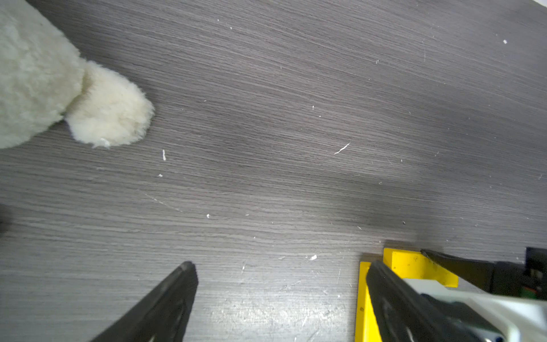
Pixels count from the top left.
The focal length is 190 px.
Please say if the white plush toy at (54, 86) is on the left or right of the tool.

Left

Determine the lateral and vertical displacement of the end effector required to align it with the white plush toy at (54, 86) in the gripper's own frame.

Left 14.6 centimeters and up 7.5 centimeters

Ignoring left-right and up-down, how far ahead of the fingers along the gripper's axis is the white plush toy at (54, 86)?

About 7.1 centimeters

